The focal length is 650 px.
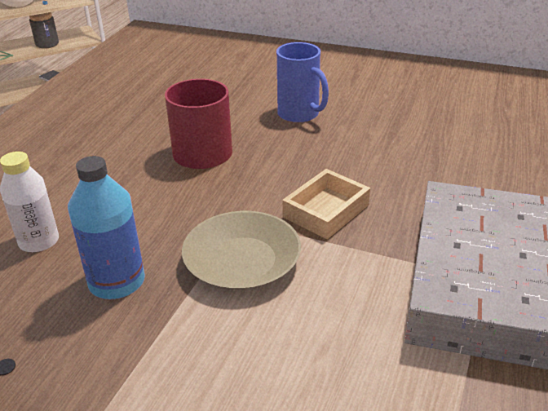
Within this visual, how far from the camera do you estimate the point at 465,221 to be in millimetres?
767

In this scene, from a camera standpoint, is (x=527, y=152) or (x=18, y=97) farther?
(x=18, y=97)

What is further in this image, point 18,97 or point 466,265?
point 18,97

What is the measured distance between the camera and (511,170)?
948 mm

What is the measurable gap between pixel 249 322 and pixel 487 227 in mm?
300

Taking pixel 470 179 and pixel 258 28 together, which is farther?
pixel 258 28

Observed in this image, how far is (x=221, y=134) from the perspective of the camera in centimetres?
94.7

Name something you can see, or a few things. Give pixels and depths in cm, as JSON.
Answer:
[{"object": "plate", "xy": [241, 249], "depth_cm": 80.9}, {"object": "mug", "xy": [300, 82], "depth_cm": 103.1}, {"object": "bottle", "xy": [27, 204], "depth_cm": 77.7}]

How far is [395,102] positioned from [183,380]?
664 millimetres

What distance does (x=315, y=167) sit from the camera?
962mm

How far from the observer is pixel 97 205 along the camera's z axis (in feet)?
2.233

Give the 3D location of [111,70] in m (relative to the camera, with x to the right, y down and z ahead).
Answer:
(-0.310, -0.257, 1.244)

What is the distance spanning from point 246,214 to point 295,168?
156mm

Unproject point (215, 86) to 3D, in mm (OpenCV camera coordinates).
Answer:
(-87, -179, 973)

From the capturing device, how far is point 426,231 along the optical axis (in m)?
0.753

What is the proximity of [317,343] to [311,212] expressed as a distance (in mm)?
196

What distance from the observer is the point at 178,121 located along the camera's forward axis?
0.925 meters

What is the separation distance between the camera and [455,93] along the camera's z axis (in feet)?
3.767
